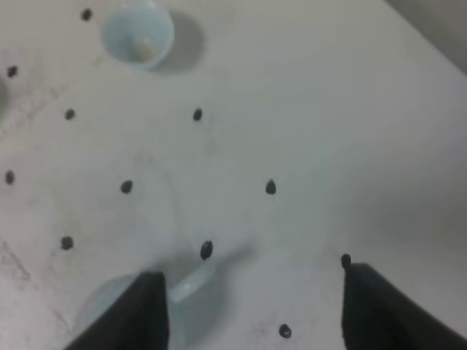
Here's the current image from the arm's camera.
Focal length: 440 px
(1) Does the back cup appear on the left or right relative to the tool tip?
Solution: left
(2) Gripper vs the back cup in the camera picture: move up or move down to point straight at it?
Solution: up
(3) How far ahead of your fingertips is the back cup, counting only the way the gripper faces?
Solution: 27.4 cm
